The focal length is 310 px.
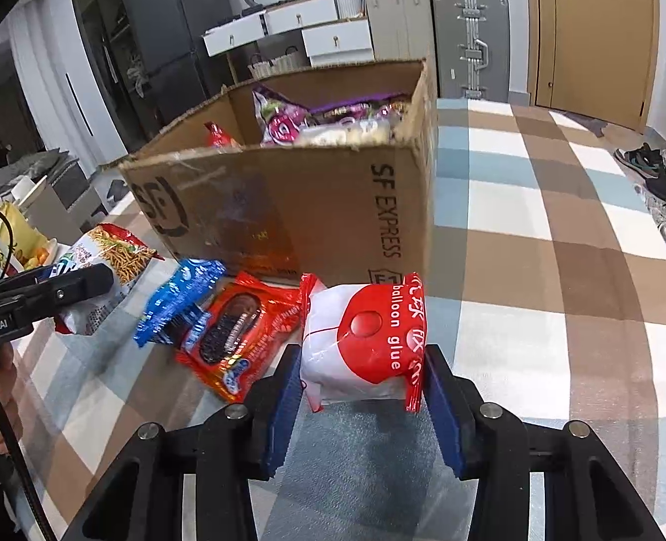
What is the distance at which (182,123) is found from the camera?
0.21 meters

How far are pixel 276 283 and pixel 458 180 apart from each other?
6.80 inches

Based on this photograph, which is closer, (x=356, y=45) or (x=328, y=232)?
(x=328, y=232)

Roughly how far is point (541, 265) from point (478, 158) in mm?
142

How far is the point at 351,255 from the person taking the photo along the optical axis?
15.0cm

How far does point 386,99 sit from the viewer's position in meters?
0.21

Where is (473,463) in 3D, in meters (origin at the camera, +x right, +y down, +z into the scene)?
(0.032, 0.045, 0.056)

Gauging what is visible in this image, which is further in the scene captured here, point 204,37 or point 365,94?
point 204,37

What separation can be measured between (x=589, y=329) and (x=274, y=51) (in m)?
2.31

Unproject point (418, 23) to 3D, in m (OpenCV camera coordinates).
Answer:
(0.359, -1.150, 1.039)

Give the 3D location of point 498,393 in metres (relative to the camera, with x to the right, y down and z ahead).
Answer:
(0.079, 0.060, 0.124)

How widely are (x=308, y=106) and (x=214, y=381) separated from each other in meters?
0.23

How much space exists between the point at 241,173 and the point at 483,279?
0.15 meters

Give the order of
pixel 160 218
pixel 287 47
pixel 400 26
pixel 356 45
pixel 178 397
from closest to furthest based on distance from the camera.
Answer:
pixel 178 397 → pixel 160 218 → pixel 400 26 → pixel 356 45 → pixel 287 47

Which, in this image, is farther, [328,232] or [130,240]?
[130,240]

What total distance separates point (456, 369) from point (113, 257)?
0.22 meters

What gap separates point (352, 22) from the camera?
1.13m

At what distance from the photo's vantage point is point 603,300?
137 millimetres

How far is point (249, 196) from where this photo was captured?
14.0 cm

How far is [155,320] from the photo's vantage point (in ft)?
0.46

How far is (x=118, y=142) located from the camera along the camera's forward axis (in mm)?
2325

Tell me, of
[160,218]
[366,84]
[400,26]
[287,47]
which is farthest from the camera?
[287,47]

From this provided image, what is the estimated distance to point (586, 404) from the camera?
0.344 feet
